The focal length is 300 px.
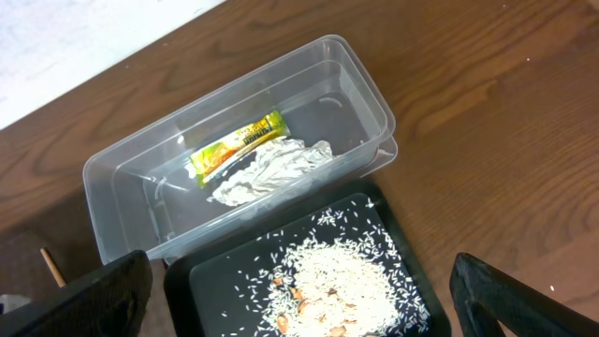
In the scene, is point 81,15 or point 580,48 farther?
point 81,15

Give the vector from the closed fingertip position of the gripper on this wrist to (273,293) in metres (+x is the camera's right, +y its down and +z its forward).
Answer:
(-0.027, 0.114, 0.262)

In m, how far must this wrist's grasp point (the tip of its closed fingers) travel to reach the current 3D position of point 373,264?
0.275

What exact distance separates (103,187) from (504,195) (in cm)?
45.1

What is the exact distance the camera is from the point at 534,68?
0.374 metres

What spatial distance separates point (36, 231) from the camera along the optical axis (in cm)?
43.8

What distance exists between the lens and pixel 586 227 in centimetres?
31.9

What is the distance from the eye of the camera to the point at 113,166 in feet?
1.142

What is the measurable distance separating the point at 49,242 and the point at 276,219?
33.7cm

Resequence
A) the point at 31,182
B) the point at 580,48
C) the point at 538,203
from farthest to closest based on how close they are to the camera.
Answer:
the point at 31,182 → the point at 580,48 → the point at 538,203

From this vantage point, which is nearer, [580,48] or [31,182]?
[580,48]

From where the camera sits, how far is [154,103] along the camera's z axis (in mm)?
461

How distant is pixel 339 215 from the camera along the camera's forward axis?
367 millimetres

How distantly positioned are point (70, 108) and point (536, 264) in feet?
2.214

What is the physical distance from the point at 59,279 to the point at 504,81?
0.635 m

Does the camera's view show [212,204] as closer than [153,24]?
Yes

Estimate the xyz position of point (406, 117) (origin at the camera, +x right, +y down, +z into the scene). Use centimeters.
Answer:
(14.0, -6.3, 38.6)

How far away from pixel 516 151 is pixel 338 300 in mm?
270

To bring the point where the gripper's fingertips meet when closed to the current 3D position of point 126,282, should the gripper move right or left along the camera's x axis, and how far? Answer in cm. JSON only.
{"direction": "left", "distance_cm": 4.7}

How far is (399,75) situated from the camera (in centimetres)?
40.4

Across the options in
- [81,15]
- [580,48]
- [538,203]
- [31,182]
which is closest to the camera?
[538,203]

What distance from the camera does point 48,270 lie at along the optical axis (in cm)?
41.9

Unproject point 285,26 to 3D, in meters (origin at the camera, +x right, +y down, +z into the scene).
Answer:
(-0.016, -0.212, 0.457)

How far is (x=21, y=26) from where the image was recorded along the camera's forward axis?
0.387 m

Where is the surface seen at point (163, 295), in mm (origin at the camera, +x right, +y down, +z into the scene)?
(-168, 161, 379)

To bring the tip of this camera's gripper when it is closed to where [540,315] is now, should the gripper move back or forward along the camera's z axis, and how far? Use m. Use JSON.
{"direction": "back", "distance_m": 0.033}

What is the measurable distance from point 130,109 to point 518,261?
54.9 centimetres
